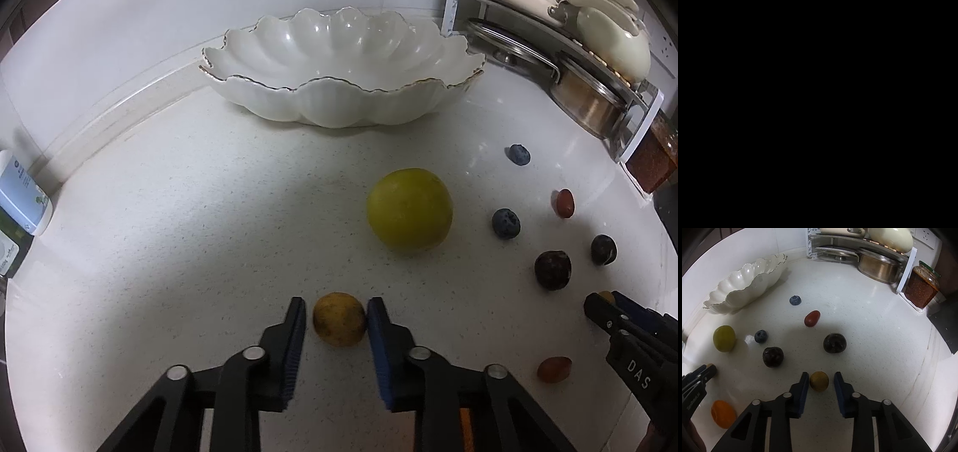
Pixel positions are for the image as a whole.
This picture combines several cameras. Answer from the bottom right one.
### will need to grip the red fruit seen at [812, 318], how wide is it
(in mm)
20 millimeters

